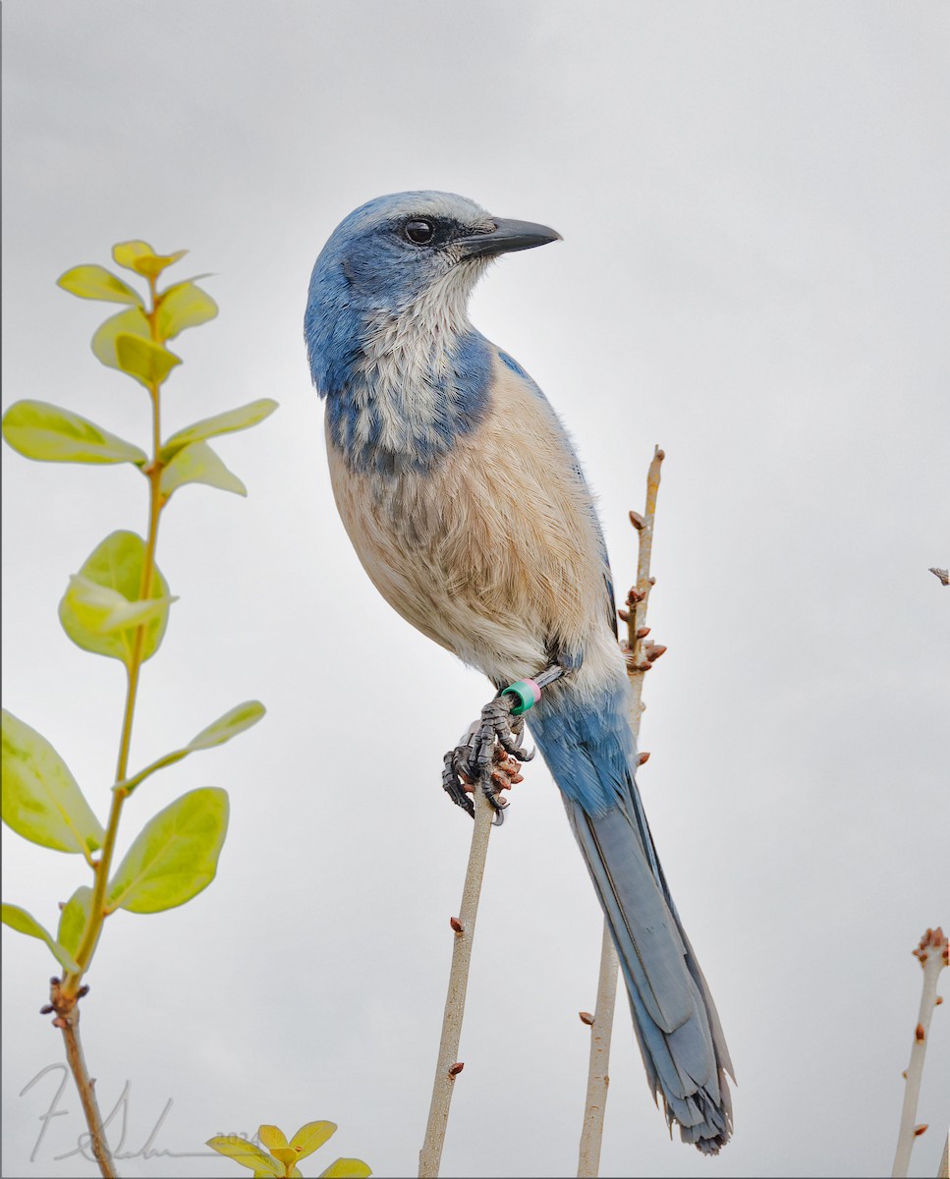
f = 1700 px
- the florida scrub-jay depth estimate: 40.8 centimetres
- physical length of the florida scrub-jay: 24.5 centimetres
